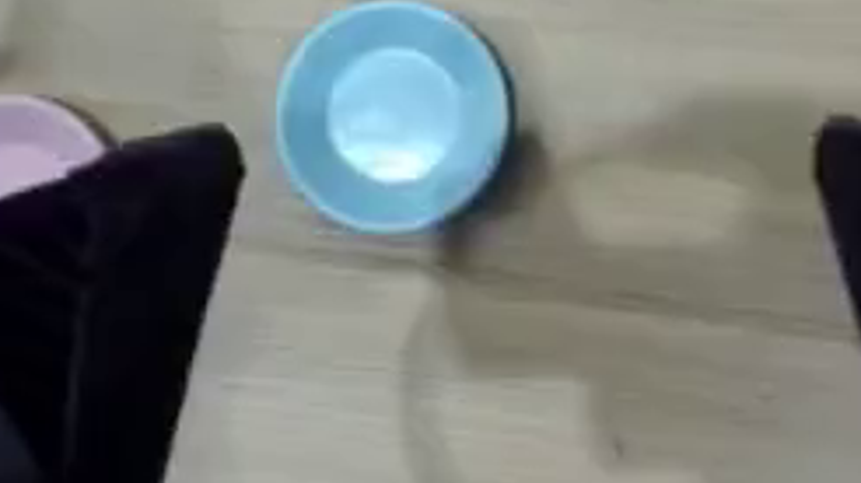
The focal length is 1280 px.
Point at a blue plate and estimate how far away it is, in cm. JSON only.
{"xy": [397, 82], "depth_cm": 43.3}
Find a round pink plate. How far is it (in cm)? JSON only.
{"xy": [5, 145], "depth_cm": 43.8}
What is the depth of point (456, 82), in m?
0.43
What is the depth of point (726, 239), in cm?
42.7
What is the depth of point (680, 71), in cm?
43.4
